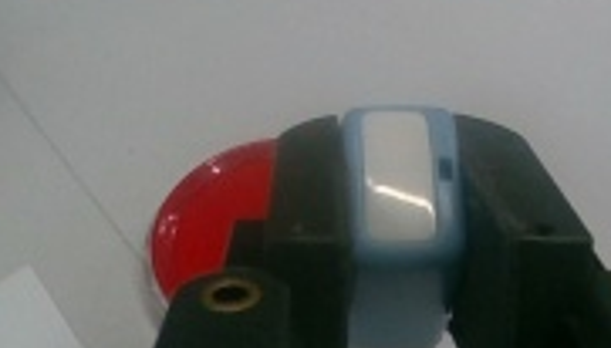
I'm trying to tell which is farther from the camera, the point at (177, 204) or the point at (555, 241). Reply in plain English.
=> In this photo, of the point at (177, 204) and the point at (555, 241), the more distant one is the point at (177, 204).
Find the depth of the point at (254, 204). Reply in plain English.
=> From the lens, the point at (254, 204) is about 0.238 meters away.
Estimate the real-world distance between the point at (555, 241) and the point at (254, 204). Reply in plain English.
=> Going straight from the point at (555, 241) to the point at (254, 204) covers 0.170 meters.
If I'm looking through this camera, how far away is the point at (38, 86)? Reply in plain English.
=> Along the camera's viewing axis, the point at (38, 86) is 0.313 meters out.
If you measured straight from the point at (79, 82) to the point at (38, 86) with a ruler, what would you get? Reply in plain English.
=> As the crow flies, the point at (79, 82) to the point at (38, 86) is 0.017 meters.
